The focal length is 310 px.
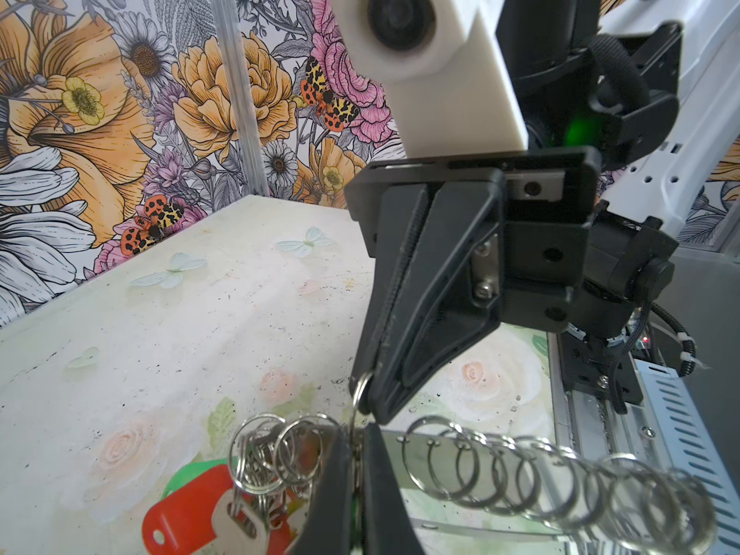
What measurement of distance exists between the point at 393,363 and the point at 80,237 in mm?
678

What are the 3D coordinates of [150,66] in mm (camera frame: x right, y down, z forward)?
(-424, -380, 571)

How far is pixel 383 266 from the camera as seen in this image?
0.11m

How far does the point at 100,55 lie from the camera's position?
49.7 cm

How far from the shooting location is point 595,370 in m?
0.36

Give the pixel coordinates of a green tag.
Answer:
(197,470)

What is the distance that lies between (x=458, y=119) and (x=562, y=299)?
7.9 cm

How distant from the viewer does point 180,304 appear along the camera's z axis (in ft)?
1.53

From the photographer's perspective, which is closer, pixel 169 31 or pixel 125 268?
pixel 125 268

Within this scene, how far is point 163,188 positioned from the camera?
2.123 feet

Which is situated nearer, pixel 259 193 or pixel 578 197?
pixel 578 197

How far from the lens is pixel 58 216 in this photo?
1.607ft

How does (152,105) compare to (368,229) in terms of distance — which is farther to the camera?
(152,105)

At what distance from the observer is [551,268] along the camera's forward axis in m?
0.13

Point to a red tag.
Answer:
(185, 519)

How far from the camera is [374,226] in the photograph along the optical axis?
5.88 inches

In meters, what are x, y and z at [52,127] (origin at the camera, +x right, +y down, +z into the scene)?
(-0.498, -0.219, 0.461)

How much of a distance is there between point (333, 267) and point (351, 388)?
456mm

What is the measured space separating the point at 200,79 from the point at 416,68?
0.78 meters
